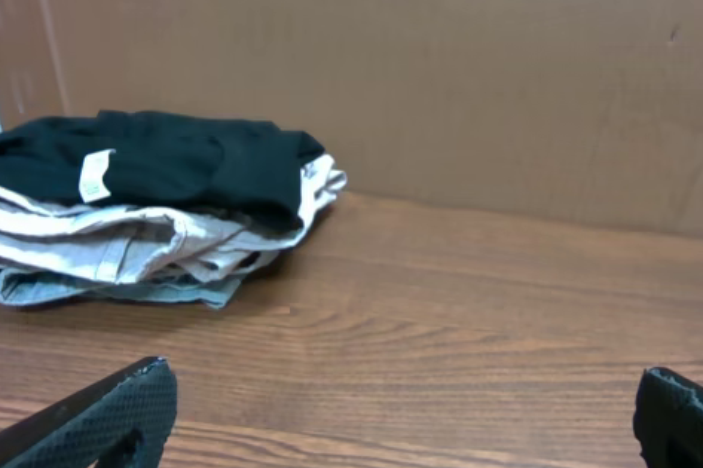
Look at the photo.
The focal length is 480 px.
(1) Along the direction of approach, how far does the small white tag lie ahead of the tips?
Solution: 226 mm
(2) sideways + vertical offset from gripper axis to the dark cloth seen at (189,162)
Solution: 152 mm to the left, 41 mm down
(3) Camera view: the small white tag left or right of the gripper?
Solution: Left
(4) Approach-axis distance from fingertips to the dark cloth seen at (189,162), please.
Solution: 243 mm
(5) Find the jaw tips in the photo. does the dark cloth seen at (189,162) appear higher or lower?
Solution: Higher
